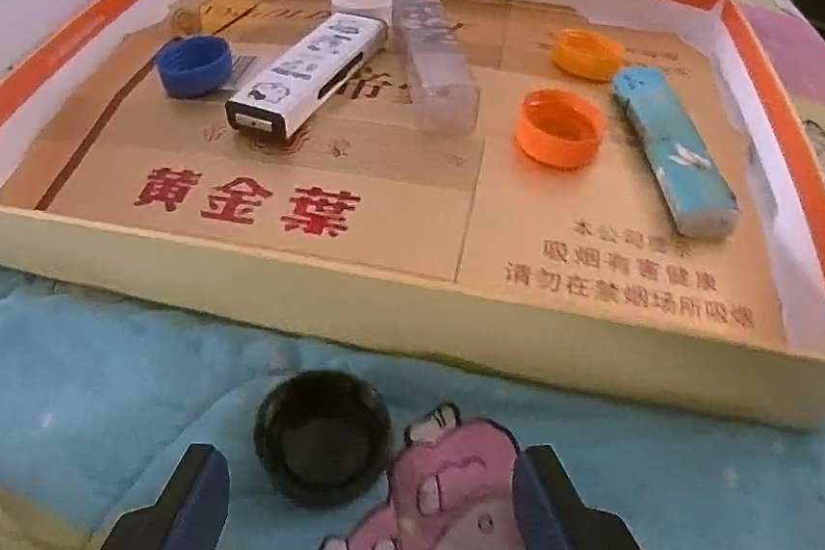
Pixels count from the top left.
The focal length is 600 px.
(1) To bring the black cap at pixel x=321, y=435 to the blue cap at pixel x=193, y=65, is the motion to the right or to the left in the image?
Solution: Left.
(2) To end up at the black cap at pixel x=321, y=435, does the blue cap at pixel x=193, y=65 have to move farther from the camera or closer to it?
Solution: Closer.
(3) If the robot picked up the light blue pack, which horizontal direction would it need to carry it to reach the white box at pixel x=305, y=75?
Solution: Left.
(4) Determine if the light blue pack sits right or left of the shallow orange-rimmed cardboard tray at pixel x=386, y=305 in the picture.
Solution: Right.
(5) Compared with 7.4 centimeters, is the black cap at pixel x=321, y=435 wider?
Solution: No.
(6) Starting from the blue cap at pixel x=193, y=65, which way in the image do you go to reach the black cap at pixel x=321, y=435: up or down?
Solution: Down.
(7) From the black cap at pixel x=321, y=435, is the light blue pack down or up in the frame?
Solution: Up.
